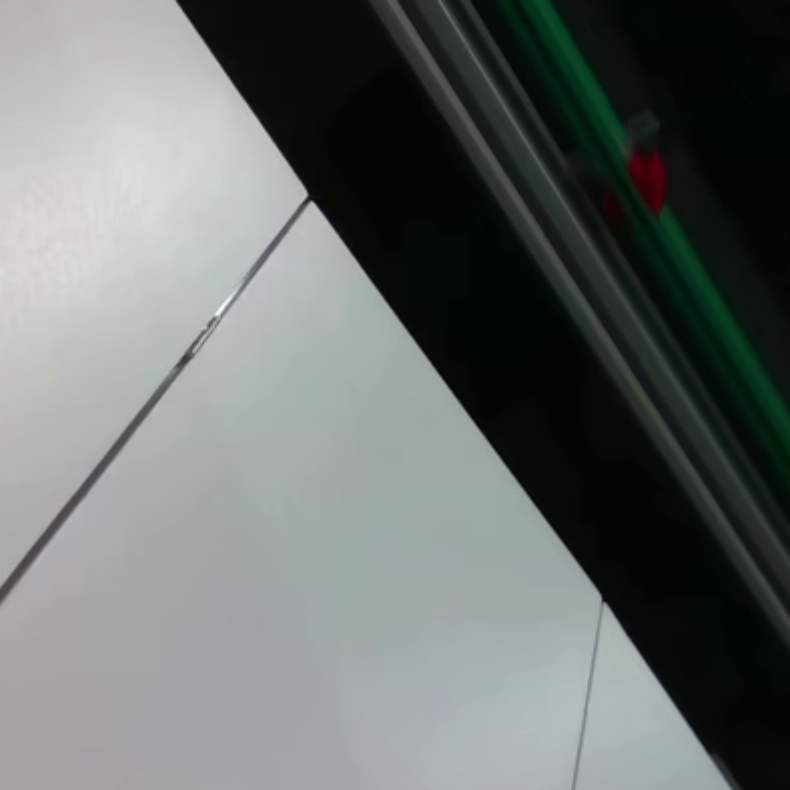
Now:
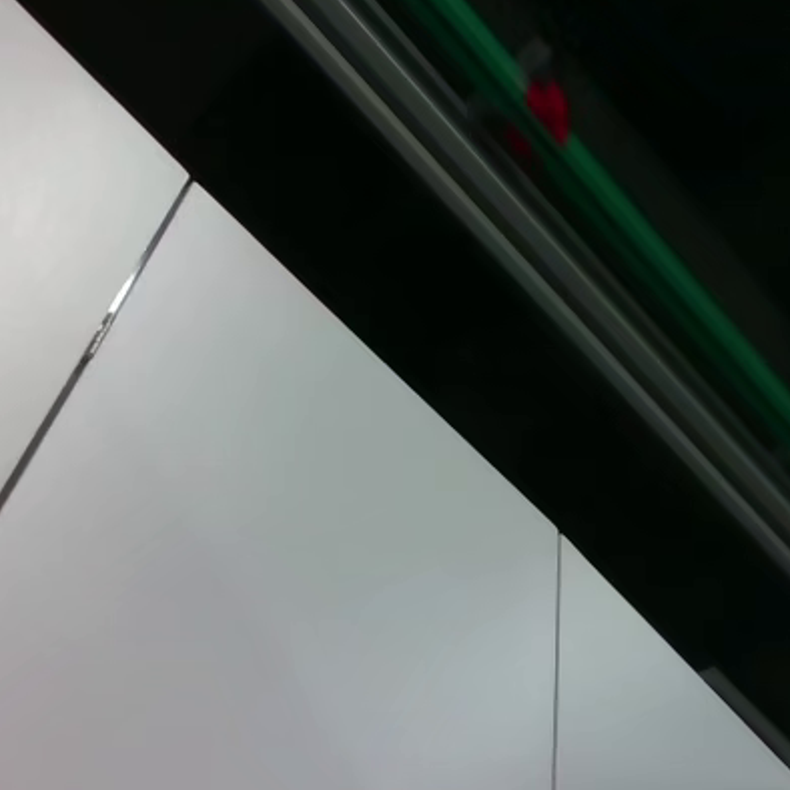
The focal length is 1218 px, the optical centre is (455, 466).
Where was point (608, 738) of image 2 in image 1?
out of view
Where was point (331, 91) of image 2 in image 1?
[439, 127]
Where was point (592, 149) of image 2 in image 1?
[683, 224]
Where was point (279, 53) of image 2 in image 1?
[395, 82]
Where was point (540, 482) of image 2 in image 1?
[574, 541]
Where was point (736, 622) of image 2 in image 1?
[747, 715]
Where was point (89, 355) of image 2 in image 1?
[190, 355]
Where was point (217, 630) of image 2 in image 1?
[267, 644]
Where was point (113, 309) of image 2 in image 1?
[219, 313]
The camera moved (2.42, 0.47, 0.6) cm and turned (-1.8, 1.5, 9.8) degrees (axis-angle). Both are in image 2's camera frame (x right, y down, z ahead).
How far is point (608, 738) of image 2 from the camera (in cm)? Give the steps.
Same point in image 1: out of view, so can't triangulate
Depth by eye ≈ 89.9 cm
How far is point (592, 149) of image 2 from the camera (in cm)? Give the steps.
Same point in image 1: (683, 224)
Lens distortion: small
With the camera's turn undone = (683, 224) rotated by (1.8, -1.5, -9.8) degrees = (604, 152)
Parallax in x = 604 − 592 = 12 px
Pixels from centre = 604 − 455 = 149 px
Depth = (focal length × move right − pixels from centre × move ahead) ÷ parallax = (1218 × 2.42 − 149 × 0.6) ÷ 12 = (2947.56 − 89.4) ÷ 12 = 2858.16 ÷ 12 = 238.2 cm
